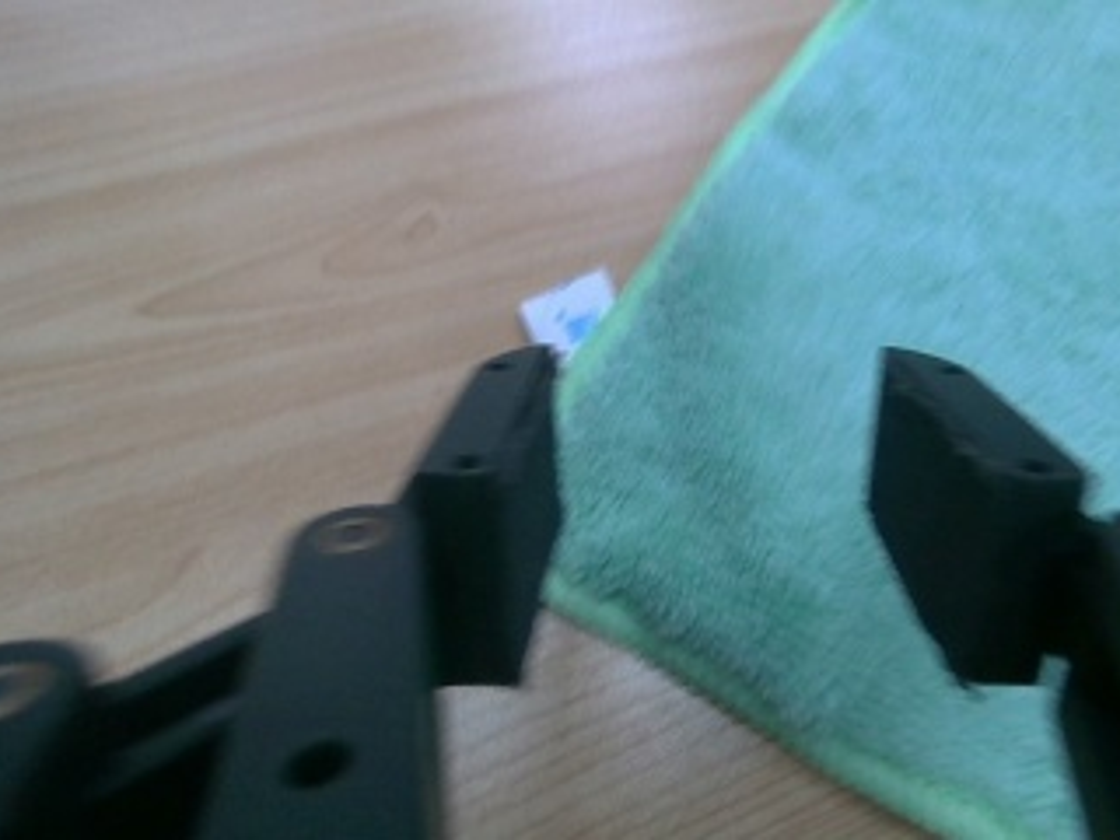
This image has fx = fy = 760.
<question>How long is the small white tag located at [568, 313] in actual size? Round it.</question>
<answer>2 cm</answer>
